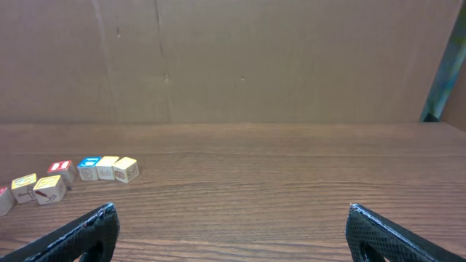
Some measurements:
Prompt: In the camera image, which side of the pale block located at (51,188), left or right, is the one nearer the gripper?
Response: right

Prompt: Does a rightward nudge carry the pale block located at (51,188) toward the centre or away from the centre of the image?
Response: toward the centre

